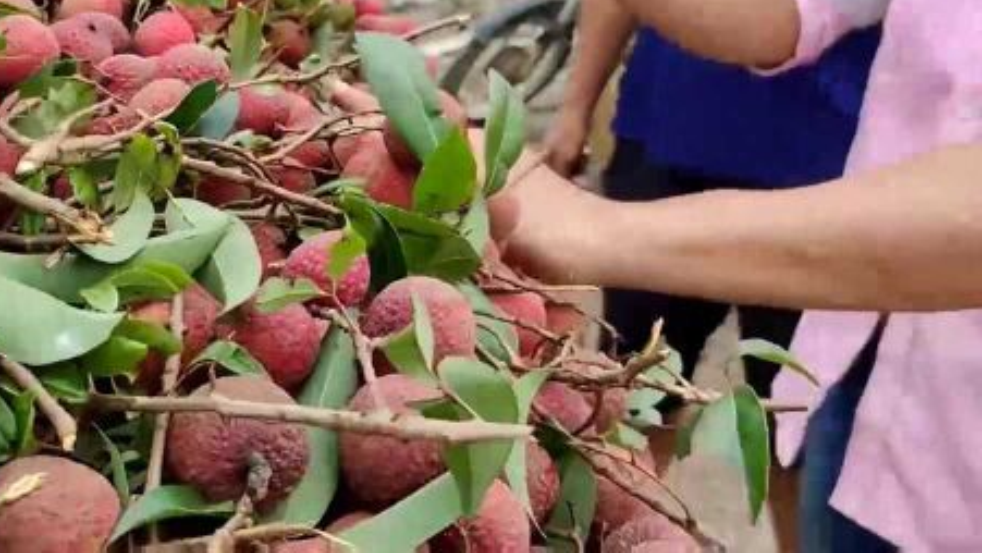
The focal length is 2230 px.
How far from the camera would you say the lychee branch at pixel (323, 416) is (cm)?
52.6

